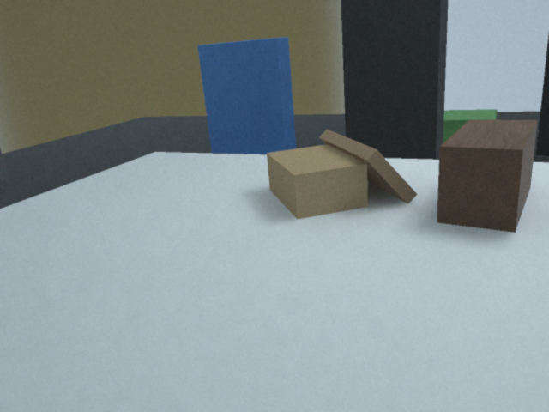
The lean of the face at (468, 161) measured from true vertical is 0 degrees.
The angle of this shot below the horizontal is 19 degrees.
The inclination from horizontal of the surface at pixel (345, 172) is 90 degrees.
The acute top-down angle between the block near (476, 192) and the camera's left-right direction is 58 degrees.
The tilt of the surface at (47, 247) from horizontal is 0 degrees.
